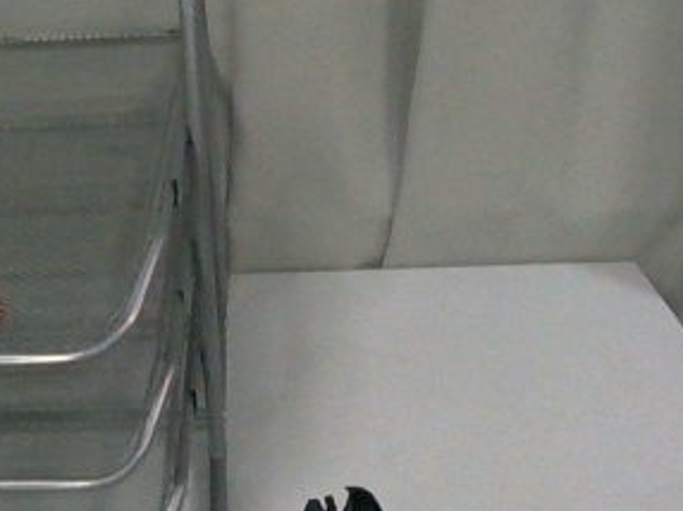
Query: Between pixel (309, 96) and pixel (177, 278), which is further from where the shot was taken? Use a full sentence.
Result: When pixel (177, 278) and pixel (309, 96) are compared by camera distance, the farther is pixel (309, 96).
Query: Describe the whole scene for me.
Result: A grey metal rack with mesh shelves and curved rails stands on the left, beside a bare white surface. Pale, greyish curtain-like fabric hangs behind them. A small black shape, probably the tip of the gripper, shows at the bottom edge, and a bit of something red is just visible at the left edge.
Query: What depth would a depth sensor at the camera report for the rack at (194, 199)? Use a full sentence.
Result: The photo places the rack at (194, 199) at a depth of 442 millimetres.
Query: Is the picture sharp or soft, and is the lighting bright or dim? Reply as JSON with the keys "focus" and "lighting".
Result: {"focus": "soft", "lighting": "dim"}
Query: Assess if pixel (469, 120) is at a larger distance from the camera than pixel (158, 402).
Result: yep
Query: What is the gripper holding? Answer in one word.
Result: Nothing
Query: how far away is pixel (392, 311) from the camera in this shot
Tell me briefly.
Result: Looking through the camera, pixel (392, 311) is about 663 millimetres away.
